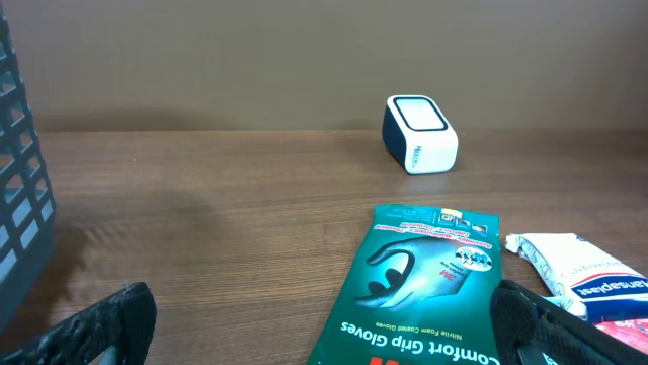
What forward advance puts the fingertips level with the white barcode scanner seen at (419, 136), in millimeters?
Around 390 millimeters to go.
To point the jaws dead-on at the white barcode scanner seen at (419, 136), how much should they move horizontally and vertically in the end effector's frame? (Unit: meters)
Go 0.136 meters right and 0.077 meters down.
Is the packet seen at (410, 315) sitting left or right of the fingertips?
Looks like right.
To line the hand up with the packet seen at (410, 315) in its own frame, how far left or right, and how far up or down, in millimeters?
Shift 67 millimeters right and 135 millimeters down.
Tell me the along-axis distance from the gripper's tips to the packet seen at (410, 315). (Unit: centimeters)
It's 11.6 centimeters.
